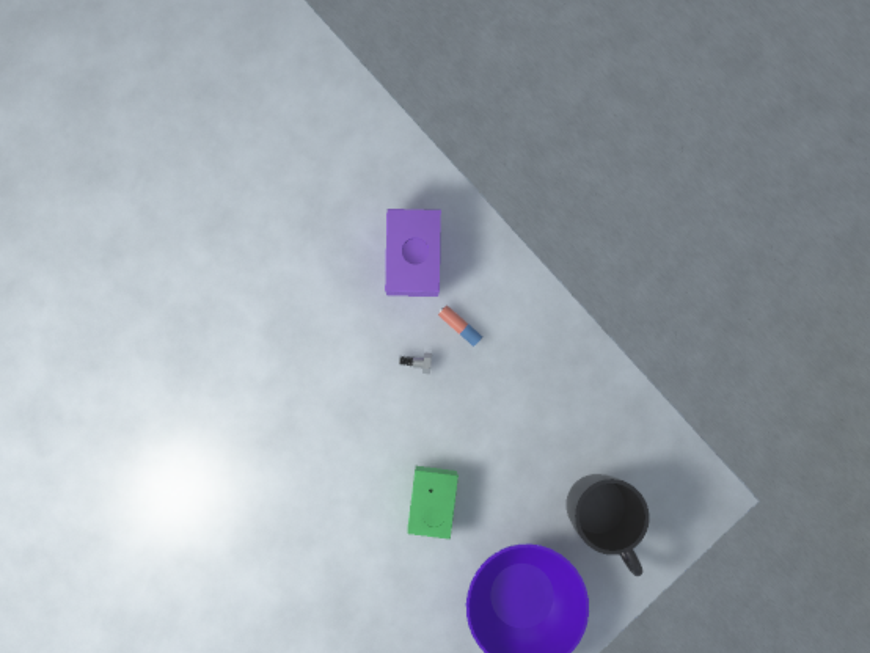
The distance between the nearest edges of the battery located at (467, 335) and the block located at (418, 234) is 0.012m.
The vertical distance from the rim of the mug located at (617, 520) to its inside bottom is 0.063m.
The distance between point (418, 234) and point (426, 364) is 0.132m.
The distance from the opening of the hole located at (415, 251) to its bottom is 0.007m.
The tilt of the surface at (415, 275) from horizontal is 0 deg.
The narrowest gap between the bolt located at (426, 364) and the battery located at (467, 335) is 0.034m.
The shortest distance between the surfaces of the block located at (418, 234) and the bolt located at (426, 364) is 0.058m.
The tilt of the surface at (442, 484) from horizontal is 1 deg.
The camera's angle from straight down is 3 deg.
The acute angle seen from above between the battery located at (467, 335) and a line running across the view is 41 deg.
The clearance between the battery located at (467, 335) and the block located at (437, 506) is 0.127m.
